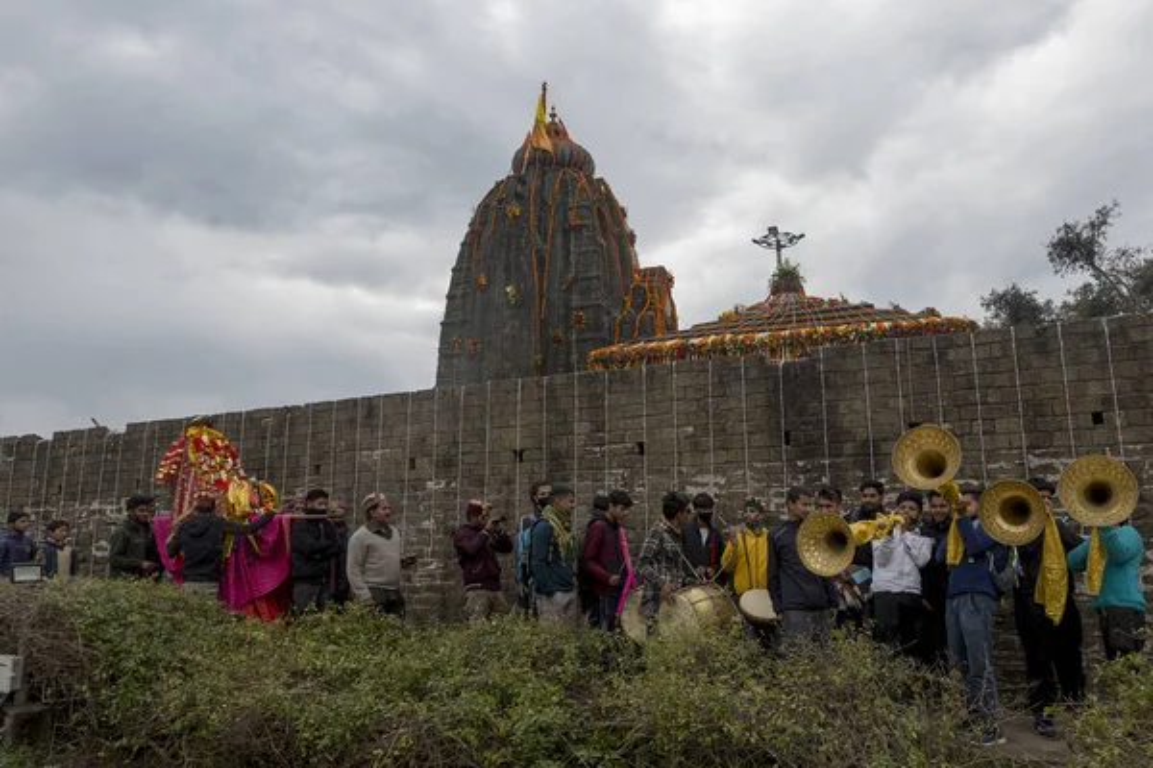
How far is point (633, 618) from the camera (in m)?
6.207
